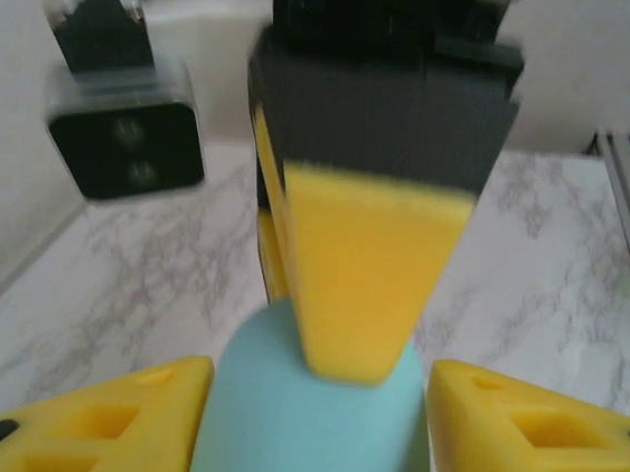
Okay, the surface at (x=57, y=31) versus the surface at (x=144, y=290): which one's closer to the camera?
the surface at (x=57, y=31)
depth of the surface at (x=532, y=164)
(in cm) Roughly is fine.
61 centimetres
Relative to the camera, is the surface at (x=384, y=27) nearer than the surface at (x=535, y=405)?
no
For my depth test, please say which of the surface at (x=526, y=210) and the surface at (x=612, y=144) is the farther object.
the surface at (x=612, y=144)
